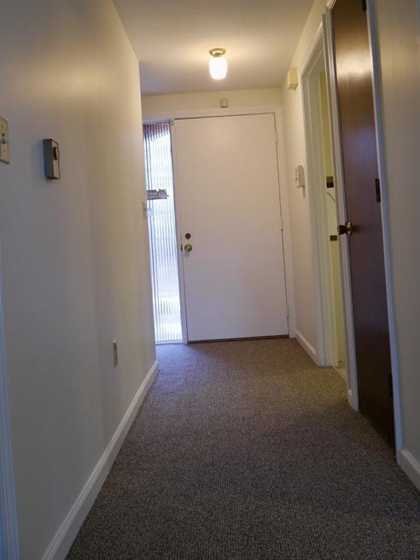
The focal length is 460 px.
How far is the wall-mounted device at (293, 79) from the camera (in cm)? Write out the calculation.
Edge pixels: (293, 66), (293, 90)
Real size ~ 17.7 cm
Size in the image = 90 - 66 = 24 px
Depth = focal length * real size / size in the image = 460 * 17.7 / 24 = 339.2 cm
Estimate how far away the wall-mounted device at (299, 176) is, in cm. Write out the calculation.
Edge pixels: (299, 165), (299, 188)
Real size ~ 17.6 cm
Size in the image = 188 - 165 = 23 px
Depth = focal length * real size / size in the image = 460 * 17.6 / 23 = 352.0 cm
